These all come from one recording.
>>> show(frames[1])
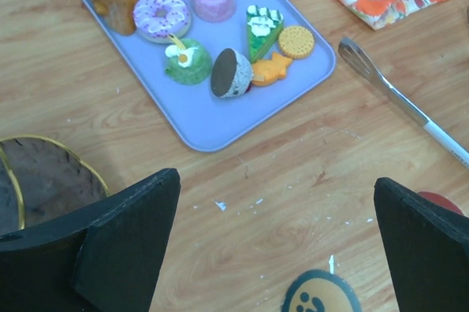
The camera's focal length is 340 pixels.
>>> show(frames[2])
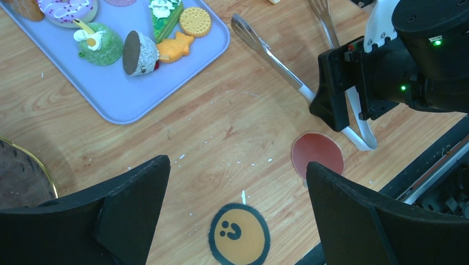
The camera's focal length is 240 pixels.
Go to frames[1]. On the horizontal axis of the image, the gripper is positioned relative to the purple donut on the right.
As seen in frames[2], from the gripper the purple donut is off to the left.
